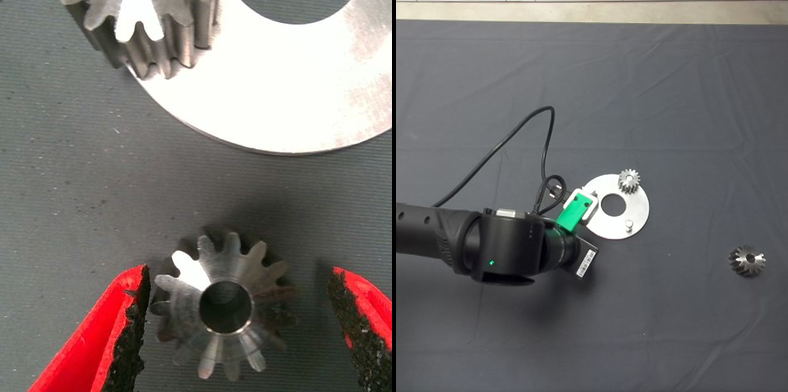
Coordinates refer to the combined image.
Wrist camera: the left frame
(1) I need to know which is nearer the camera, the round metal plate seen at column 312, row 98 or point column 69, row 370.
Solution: point column 69, row 370
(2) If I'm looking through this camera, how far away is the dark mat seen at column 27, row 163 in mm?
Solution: about 115 mm
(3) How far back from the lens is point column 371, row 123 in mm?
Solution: about 108 mm
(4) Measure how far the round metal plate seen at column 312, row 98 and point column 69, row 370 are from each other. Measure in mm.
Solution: about 104 mm
